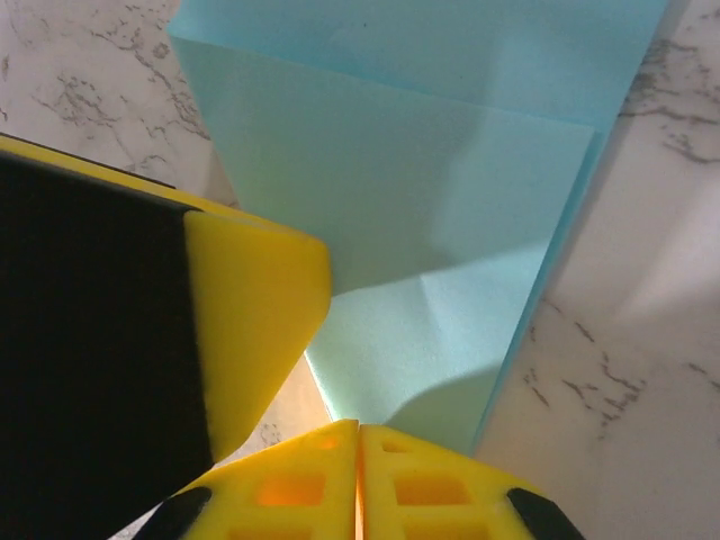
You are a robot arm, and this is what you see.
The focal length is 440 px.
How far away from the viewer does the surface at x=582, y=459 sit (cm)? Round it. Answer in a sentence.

Looking through the camera, the surface at x=582, y=459 is about 7 cm away.

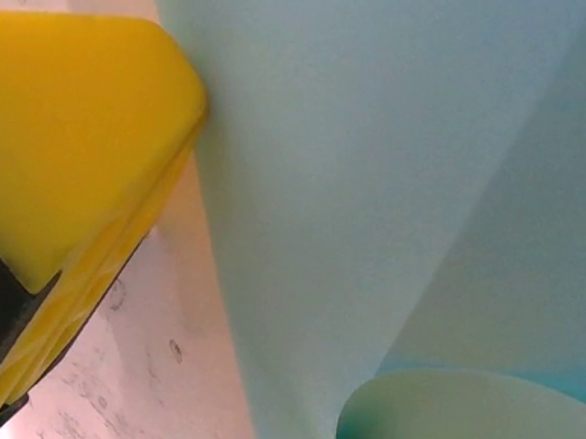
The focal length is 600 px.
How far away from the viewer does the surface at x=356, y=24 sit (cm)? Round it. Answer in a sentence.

Looking through the camera, the surface at x=356, y=24 is about 7 cm away.

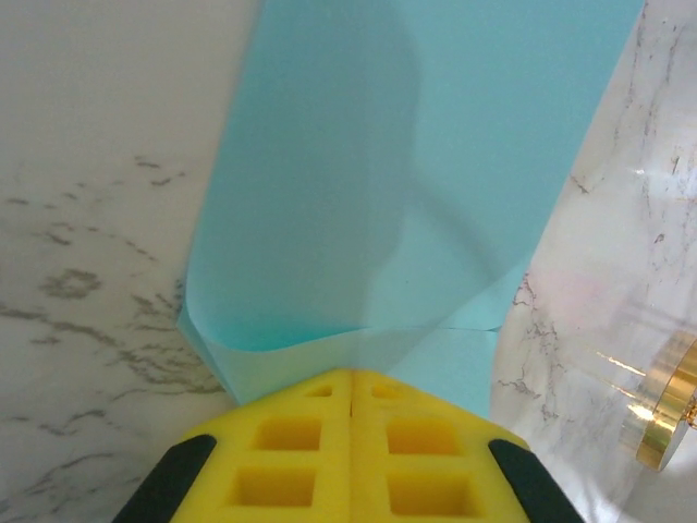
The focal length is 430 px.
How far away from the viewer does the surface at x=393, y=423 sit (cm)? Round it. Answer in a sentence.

Looking through the camera, the surface at x=393, y=423 is about 7 cm away.

